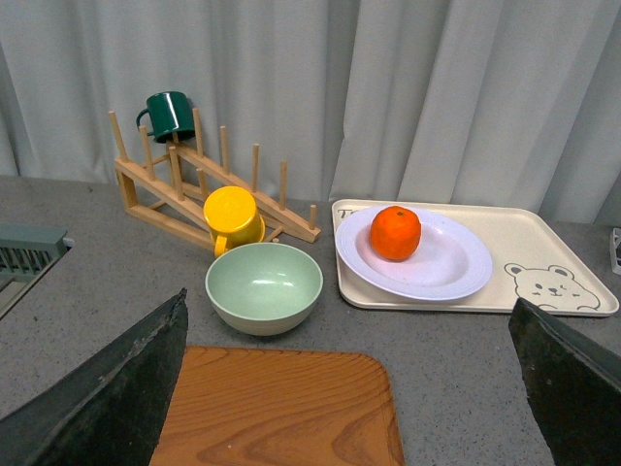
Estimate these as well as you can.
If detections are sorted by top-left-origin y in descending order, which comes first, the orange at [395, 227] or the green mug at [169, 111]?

the orange

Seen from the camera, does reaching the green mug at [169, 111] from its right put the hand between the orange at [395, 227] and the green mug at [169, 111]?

yes

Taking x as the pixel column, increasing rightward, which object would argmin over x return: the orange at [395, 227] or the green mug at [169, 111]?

the green mug

